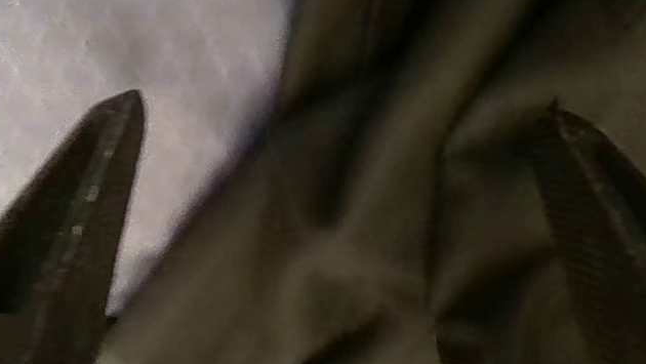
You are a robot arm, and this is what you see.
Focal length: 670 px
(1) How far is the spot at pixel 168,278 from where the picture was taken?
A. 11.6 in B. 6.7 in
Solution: B.
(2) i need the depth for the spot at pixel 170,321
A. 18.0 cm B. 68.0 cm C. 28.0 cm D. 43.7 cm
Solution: A.
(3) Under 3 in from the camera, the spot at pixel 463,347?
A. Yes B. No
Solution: B.
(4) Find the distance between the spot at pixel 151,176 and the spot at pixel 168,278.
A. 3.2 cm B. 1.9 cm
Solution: A.
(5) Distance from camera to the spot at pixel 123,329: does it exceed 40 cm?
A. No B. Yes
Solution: A.
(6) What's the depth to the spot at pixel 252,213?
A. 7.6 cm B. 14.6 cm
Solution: B.
